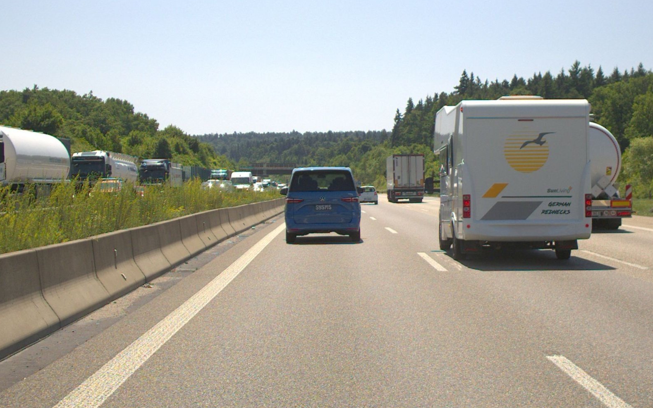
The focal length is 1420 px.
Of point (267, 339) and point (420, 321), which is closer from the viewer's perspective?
point (267, 339)

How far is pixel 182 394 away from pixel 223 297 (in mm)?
8464

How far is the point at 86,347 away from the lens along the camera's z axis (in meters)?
12.9

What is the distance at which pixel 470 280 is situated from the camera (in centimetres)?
2096

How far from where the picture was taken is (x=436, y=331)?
14119 millimetres

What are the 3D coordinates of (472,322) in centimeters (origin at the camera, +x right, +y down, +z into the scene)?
(154, 124, 1499)

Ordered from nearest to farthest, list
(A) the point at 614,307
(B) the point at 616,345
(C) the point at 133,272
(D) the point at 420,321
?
(B) the point at 616,345 → (D) the point at 420,321 → (A) the point at 614,307 → (C) the point at 133,272

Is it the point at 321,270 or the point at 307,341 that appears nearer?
the point at 307,341

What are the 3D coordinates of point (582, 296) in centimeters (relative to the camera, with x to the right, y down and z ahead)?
(329, 118, 1817)

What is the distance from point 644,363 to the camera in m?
11.6

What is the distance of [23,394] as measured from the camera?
10083mm

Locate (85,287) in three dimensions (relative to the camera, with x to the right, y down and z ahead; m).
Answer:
(-2.81, 0.96, 16.58)

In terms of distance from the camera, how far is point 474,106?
2529 centimetres

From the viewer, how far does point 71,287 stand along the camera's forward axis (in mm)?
15705

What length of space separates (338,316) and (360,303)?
1355 millimetres

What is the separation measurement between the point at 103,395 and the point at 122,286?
8.55m

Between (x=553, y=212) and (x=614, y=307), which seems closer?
(x=614, y=307)

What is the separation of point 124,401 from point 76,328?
17.1 feet

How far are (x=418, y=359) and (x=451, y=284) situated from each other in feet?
26.5

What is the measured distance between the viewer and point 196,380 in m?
10.8

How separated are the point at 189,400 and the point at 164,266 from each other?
13.1 metres

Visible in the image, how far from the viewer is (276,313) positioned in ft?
53.2

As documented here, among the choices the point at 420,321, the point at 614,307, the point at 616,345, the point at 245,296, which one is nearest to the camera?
the point at 616,345
